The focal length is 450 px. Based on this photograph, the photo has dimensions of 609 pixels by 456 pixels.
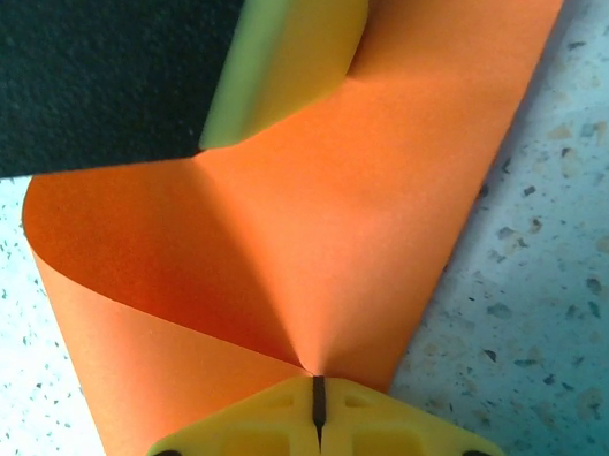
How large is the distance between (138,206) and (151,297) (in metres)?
0.022

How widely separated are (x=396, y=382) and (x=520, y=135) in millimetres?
51

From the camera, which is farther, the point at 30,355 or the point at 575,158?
the point at 30,355

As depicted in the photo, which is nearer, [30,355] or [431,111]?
[431,111]

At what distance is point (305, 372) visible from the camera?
0.309 ft

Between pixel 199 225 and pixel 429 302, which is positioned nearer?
pixel 429 302

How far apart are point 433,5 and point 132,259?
0.084 meters

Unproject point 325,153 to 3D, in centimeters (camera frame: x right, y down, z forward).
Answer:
(0.4, -1.4, 8.6)

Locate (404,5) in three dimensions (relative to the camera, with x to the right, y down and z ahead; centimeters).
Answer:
(1.7, -3.8, 7.6)

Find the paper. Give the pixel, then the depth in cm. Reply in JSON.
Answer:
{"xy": [325, 243], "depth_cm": 8.9}

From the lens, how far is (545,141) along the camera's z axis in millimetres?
71

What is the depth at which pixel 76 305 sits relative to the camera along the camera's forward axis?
0.110 metres

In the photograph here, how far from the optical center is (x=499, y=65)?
70 mm

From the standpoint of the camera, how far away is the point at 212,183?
0.326 feet

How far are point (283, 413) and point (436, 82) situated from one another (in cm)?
6.0

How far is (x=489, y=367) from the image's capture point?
78mm

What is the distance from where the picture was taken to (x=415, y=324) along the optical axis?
83 millimetres

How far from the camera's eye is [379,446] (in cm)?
6.9
